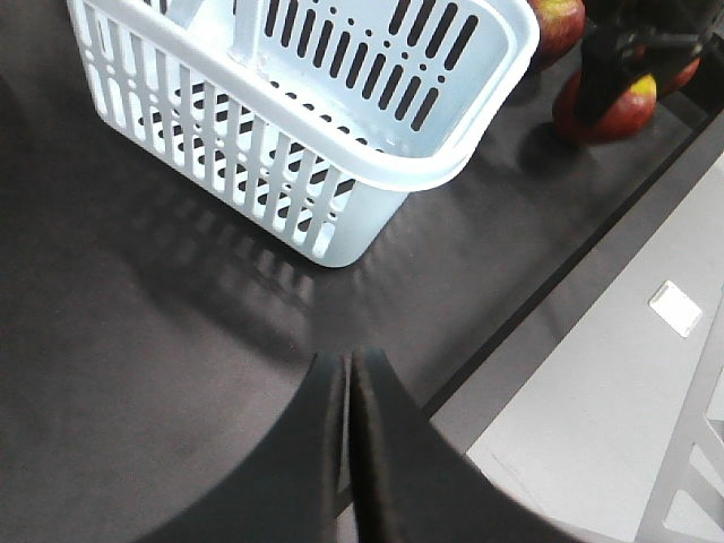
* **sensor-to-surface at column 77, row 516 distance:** 11.0 inches
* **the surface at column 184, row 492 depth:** 11.7 inches
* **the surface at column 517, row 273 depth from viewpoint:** 17.0 inches
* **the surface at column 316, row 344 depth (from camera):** 14.2 inches
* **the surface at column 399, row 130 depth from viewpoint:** 18.2 inches
